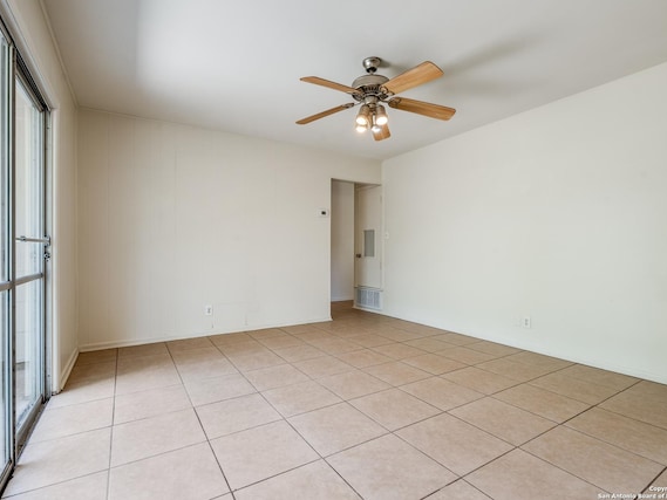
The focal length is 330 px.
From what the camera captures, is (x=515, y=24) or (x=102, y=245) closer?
(x=515, y=24)

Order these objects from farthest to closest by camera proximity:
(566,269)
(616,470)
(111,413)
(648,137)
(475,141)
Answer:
(475,141) → (566,269) → (648,137) → (111,413) → (616,470)

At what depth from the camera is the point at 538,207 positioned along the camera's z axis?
3776mm

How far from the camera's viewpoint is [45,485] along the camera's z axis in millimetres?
1568

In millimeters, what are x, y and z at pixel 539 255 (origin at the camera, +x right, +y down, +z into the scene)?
(2274, 66, 3758)

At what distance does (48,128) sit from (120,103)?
117cm

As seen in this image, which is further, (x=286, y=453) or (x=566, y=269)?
(x=566, y=269)

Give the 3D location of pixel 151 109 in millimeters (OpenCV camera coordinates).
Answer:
(-2036, -1572, 3667)

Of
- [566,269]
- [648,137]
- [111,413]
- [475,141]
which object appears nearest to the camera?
[111,413]

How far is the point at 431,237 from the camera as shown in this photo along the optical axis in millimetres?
4977

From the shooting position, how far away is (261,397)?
255cm

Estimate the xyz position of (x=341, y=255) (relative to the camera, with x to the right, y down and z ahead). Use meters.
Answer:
(0.16, 0.13, 7.09)

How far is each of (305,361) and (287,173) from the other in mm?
2732

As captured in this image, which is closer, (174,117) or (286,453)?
(286,453)

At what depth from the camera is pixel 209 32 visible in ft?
7.84

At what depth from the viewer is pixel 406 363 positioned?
337 centimetres

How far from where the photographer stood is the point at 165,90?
3245mm

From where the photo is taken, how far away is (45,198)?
2479 mm

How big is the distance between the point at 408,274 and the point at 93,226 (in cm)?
428

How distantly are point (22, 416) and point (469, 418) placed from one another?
2.91m

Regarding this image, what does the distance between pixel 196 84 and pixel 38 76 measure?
1280 mm

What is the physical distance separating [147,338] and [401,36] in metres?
4.06

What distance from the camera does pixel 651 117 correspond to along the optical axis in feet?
9.81
